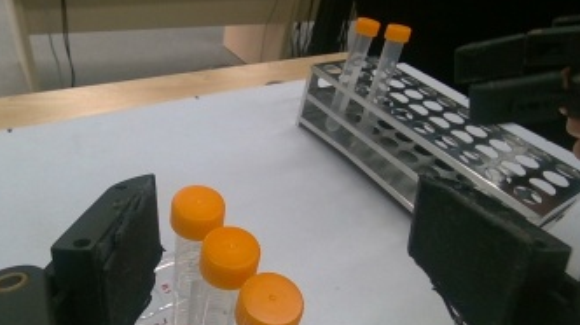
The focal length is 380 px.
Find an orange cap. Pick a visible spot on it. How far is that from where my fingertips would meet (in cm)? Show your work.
Where the fingertips would meet: pixel (280, 215), depth ~ 11.2 cm
Orange cap: pixel (268, 311), depth ~ 11.4 cm
Forward = object depth - fingertip depth = 11.4 - 11.2 = 0.2 cm
Right of the fingertips ~ -0.4 cm
Down from the fingertips ~ 2.9 cm
Straight-line distance = sqrt(forward**2 + right**2 + down**2) = sqrt(0.2**2 + (-0.4)**2 + 2.9**2) = 2.9 cm
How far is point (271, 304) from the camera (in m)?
0.116
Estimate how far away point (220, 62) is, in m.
2.195
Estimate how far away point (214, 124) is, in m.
0.412
